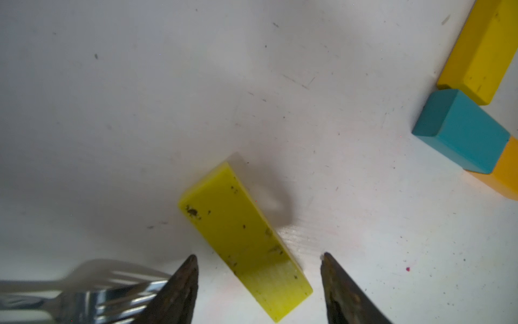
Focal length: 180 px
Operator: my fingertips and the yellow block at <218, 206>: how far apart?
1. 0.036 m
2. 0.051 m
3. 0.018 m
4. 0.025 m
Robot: 1. 0.036 m
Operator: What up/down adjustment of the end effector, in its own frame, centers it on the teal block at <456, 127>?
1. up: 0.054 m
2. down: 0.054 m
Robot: 1. up: 0.054 m
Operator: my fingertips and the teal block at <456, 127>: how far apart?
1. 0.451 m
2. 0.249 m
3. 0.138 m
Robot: 3. 0.138 m
